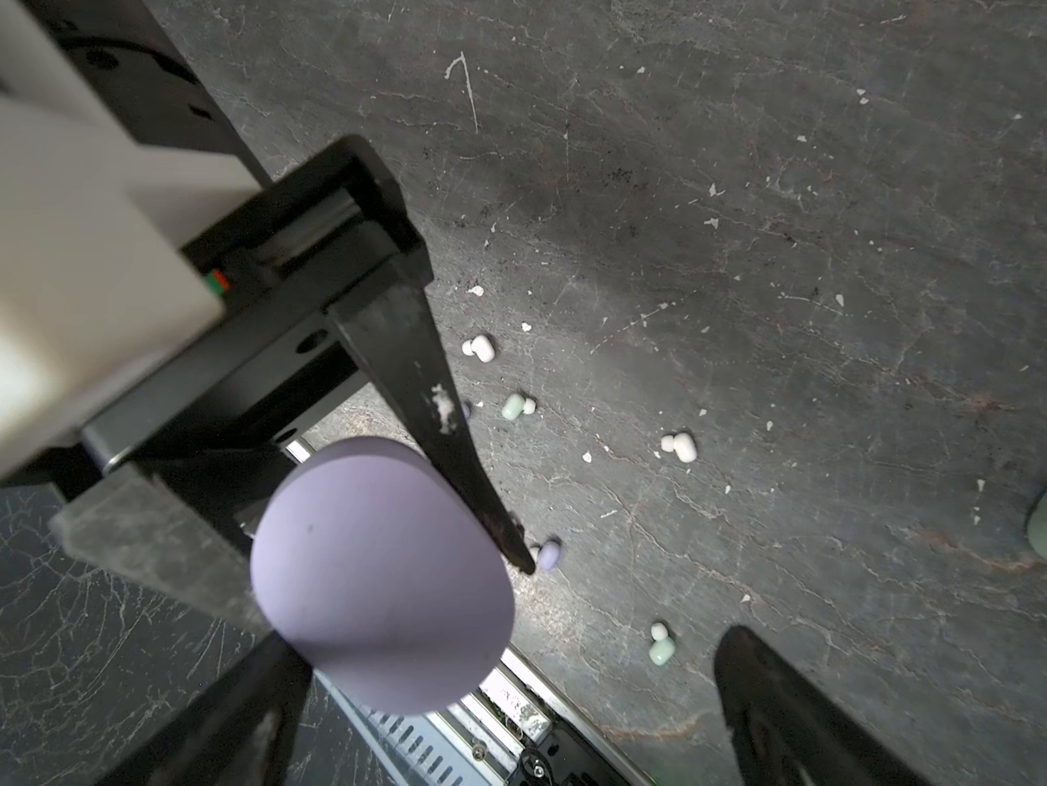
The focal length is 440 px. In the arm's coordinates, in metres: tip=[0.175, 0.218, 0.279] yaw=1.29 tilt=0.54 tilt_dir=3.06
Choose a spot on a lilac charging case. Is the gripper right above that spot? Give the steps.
Lilac charging case: at (384, 585)
Where the gripper would land: (513, 642)
Offset right in the image ≈ -0.024 m
Offset up in the image ≈ 0.015 m
Image right, in the arm's axes = (cos(yaw), sin(yaw)) = (cos(1.29), sin(1.29)) = (0.277, 0.961)
Image up, in the arm's axes = (-sin(yaw), cos(yaw)) = (-0.961, 0.277)
Move = offset right · image right + offset up · image up = -0.024 · (0.277, 0.961) + 0.015 · (-0.961, 0.277) = (-0.021, -0.019) m
New position = tip + move = (0.175, 0.218) + (-0.021, -0.019) = (0.154, 0.199) m
Distance to move = √((-0.021)² + (-0.019)²) = 0.028 m
Lined up (within 0.02 m)? 0.028 ≥ 0.02, so no
